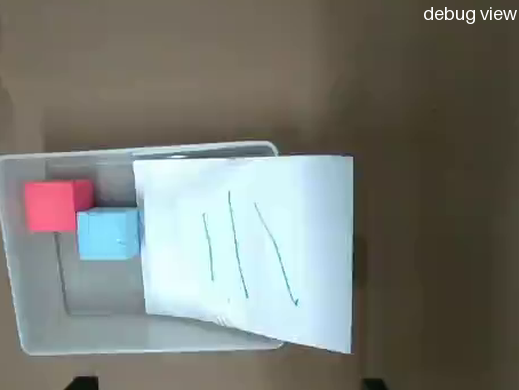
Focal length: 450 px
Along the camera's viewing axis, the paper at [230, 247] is 54.8 centimetres out.
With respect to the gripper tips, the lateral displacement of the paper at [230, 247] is 3.0 centimetres to the left.
